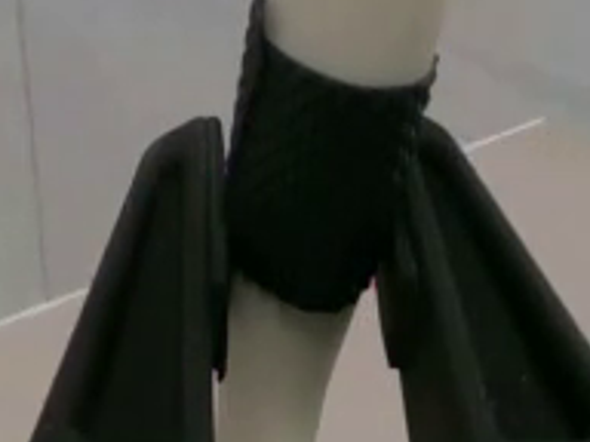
[INFO] the point at (7, 379) z distance from camera: 28.8 inches
[INFO] nearest pick (the point at (483, 81), the point at (66, 96)): the point at (66, 96)
[INFO] the point at (201, 296) to the point at (7, 379) straight line: 26.7 inches
[INFO] the point at (213, 96) depth (from camera): 33.4 inches
[INFO] spatial distance the point at (357, 182) to the point at (185, 329): 1.0 inches
